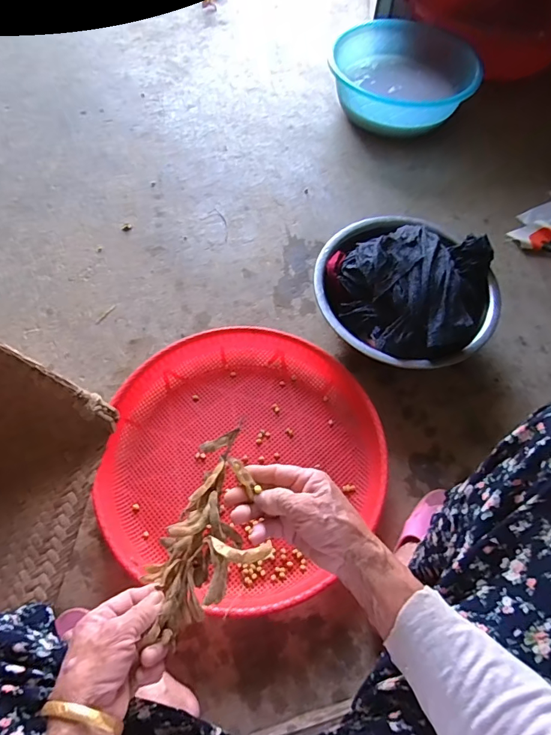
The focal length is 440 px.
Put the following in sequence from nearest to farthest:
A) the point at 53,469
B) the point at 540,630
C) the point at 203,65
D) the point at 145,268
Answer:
the point at 540,630 → the point at 53,469 → the point at 145,268 → the point at 203,65

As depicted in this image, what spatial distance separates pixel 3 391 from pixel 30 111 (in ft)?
3.210

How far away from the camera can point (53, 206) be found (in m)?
1.018

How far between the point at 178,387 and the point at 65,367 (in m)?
0.221

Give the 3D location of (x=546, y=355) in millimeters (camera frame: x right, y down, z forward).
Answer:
(548, -24, 891)

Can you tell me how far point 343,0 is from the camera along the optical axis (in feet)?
5.121

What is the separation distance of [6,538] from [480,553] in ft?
1.736

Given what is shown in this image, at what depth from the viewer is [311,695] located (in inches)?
23.97

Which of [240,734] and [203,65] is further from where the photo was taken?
[203,65]

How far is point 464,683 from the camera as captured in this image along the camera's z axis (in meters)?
0.309

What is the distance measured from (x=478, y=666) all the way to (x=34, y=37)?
1.831 metres

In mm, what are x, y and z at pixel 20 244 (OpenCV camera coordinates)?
(-559, -271, 967)

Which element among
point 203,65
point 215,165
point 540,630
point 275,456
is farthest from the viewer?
point 203,65

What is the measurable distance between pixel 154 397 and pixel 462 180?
0.969 meters

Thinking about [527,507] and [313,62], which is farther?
[313,62]

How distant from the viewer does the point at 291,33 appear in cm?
144.0

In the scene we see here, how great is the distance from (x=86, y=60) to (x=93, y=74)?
76 millimetres

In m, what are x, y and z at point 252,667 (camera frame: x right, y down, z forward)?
(-0.032, 0.426, 0.626)

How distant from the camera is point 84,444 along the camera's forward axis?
0.579 meters

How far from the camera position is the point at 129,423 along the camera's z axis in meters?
0.761

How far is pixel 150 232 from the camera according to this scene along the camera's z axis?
3.268 feet

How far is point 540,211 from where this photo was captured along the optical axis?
114.1cm
